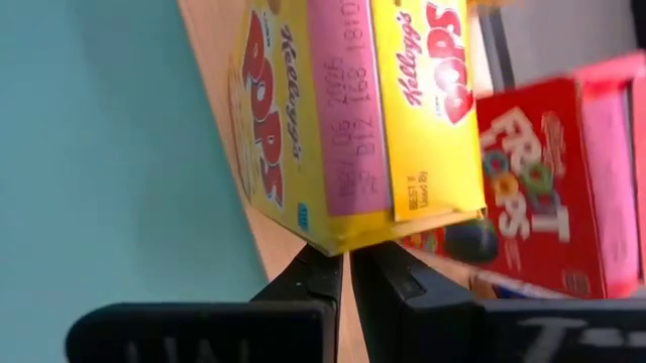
<question>I want the one farther from the camera, the point at <180, 200> or the yellow box at <353, 121>.</question>
<answer>The point at <180, 200>.</answer>
<question>What distance separates the point at <303, 252> from the camera? No need to be exact.</question>
<answer>8 centimetres.</answer>
<question>How much farther from the viewer is the point at <387, 179> than the point at <518, 321>? No need to be exact.</question>
<answer>3 centimetres.</answer>
<question>Camera distance of the point at <88, 48>? No need to be exact.</question>
<answer>19 centimetres.</answer>
<question>please estimate depth for the point at <144, 88>
No need to be exact.</question>
<answer>20 centimetres.</answer>
